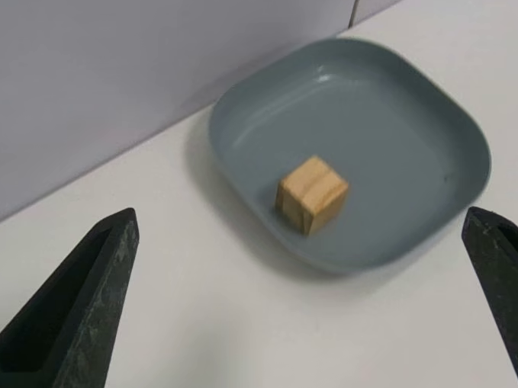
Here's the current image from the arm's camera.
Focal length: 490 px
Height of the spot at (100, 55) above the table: 6cm
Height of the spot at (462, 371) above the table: 0cm
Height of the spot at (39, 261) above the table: 0cm
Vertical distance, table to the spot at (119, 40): 7cm
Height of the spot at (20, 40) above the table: 9cm
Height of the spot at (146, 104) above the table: 2cm
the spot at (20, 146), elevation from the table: 4cm
